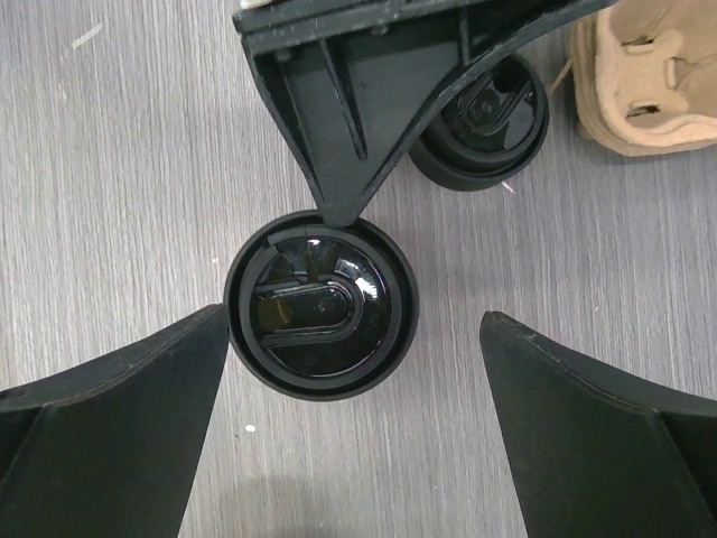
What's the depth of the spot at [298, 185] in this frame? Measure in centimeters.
~29.5 cm
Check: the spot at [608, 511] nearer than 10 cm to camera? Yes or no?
Yes
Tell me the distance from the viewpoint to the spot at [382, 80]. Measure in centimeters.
~13.9 cm
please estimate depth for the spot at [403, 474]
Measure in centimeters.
~29.9 cm
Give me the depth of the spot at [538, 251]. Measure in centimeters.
~30.6 cm
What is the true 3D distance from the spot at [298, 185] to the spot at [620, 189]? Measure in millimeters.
~227 mm
